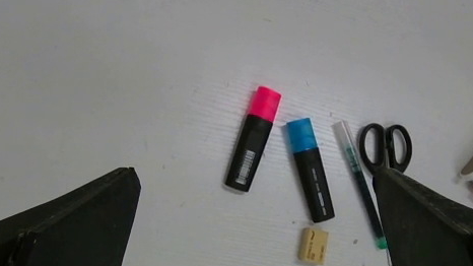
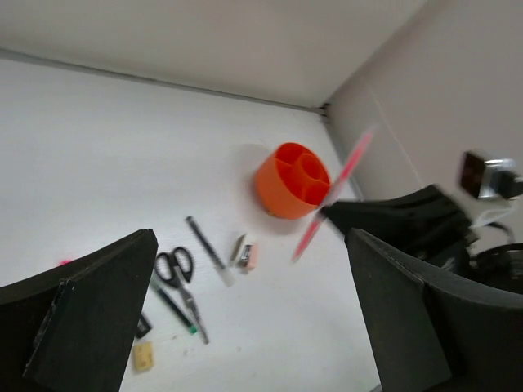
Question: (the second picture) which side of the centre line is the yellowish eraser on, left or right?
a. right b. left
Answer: b

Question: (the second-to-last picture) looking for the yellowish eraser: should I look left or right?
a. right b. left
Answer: a

